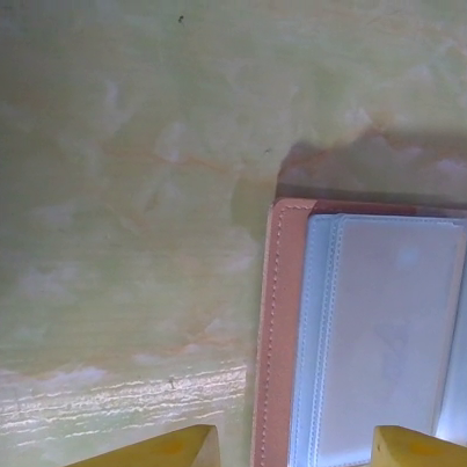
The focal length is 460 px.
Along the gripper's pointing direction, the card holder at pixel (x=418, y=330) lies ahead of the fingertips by 2.9 in.
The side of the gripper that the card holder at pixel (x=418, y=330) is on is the right.
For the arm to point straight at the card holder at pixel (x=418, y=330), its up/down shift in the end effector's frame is 1.1 in down.
